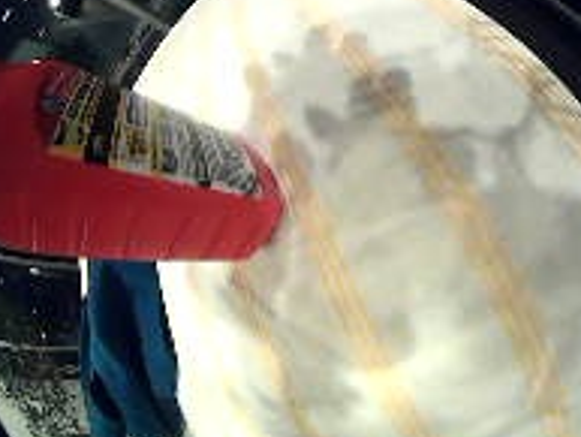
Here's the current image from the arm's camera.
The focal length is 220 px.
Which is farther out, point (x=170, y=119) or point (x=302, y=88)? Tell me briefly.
Point (x=302, y=88), by depth.
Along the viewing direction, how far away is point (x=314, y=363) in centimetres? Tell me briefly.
Close to 10.9 cm.
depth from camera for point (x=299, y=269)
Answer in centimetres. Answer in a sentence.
It's roughly 12.0 cm from the lens.
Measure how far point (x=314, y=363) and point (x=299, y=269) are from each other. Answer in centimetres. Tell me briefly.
Looks like 5.1 cm.
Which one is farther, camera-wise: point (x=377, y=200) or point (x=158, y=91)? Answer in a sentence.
Point (x=158, y=91) is more distant.
